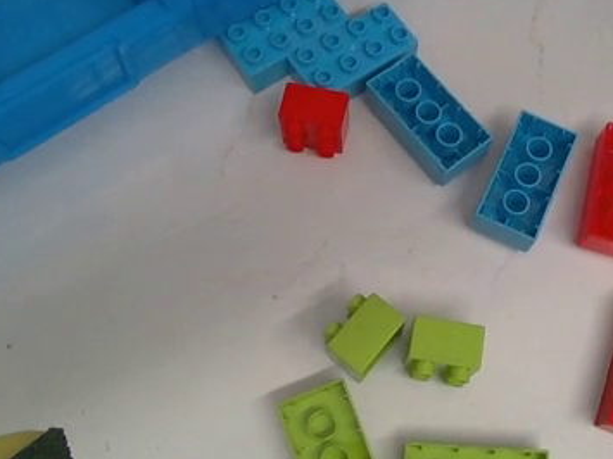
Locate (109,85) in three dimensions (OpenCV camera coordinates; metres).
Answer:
(-0.094, -0.070, 0.341)

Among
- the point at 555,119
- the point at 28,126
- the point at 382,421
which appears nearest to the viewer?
the point at 382,421

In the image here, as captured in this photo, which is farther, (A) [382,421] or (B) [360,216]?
(B) [360,216]

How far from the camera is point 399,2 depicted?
0.384m

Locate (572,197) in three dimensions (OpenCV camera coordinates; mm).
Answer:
(138, -17, 338)

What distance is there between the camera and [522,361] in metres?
0.314

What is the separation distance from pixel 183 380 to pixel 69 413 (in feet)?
0.169

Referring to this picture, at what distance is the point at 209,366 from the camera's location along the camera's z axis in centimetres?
32.4

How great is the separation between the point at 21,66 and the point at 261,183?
0.145 meters

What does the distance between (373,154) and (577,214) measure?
0.361 ft

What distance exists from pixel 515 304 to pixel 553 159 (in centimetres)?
7.5

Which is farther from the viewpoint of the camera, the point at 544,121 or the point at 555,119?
the point at 555,119

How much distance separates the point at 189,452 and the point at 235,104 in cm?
17.6

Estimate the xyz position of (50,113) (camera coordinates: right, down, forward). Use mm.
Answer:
(-118, -55, 332)

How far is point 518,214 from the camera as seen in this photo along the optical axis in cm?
31.4

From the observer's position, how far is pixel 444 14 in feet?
1.246

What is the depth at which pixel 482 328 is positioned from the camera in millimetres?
291

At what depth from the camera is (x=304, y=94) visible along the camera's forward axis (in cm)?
33.3

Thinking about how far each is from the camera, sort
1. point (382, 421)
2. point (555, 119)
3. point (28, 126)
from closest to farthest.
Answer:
1. point (382, 421)
2. point (28, 126)
3. point (555, 119)

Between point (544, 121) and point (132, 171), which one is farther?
point (132, 171)

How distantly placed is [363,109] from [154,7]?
0.377 feet

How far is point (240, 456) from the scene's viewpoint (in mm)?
310

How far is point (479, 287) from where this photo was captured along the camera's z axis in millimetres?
327
